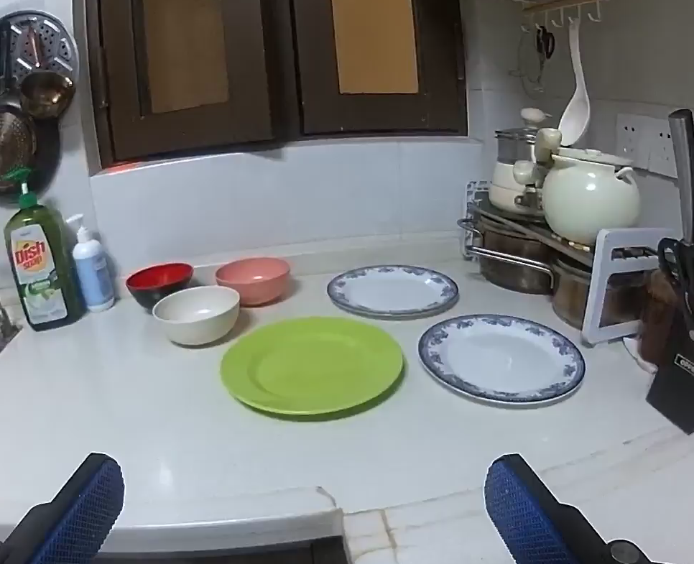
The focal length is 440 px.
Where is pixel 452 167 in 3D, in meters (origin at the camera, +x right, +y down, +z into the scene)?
(0.208, -0.224, 0.830)

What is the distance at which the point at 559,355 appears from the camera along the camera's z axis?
1.696ft

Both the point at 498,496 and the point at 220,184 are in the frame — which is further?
the point at 220,184

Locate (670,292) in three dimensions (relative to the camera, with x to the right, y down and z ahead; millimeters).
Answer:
(408, 2, 448)

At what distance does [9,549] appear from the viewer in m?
0.052

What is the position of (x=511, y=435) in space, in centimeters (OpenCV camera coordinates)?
(16.5, 14.6, 39.5)

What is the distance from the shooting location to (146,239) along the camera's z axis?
29.80 inches

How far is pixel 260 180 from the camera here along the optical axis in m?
0.766

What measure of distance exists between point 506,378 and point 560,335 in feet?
0.432

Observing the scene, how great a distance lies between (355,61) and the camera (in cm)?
79.5

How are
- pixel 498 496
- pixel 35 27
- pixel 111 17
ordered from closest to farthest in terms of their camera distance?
1. pixel 498 496
2. pixel 35 27
3. pixel 111 17

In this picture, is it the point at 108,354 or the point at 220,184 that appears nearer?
the point at 108,354

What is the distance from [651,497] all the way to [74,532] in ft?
1.396

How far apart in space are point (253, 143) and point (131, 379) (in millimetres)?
455

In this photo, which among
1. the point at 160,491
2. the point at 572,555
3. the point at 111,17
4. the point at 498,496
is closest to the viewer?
the point at 572,555

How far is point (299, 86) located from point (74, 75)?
1.368ft

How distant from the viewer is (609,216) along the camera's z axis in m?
0.505

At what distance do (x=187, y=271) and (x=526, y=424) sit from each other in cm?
57.4

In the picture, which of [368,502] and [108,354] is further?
[108,354]

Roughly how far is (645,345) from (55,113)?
979 mm

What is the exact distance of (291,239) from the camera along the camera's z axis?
81.7cm

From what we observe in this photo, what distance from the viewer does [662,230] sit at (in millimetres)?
498

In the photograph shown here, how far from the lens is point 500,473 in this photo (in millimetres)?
100
